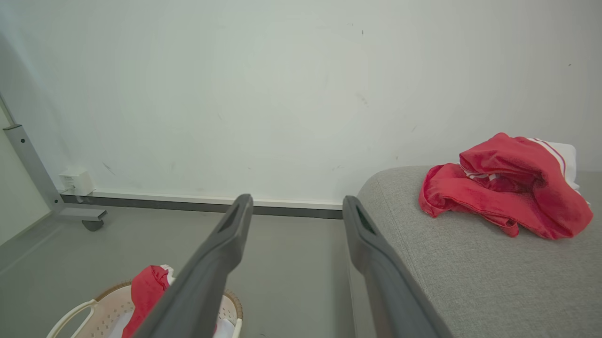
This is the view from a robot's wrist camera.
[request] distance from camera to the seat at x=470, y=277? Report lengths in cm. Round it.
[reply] About 24 cm from the camera.
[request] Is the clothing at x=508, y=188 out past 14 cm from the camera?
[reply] Yes.
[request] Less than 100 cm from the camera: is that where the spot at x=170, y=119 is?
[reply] Yes.
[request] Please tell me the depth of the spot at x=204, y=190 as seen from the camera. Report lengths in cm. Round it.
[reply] Its depth is about 85 cm.
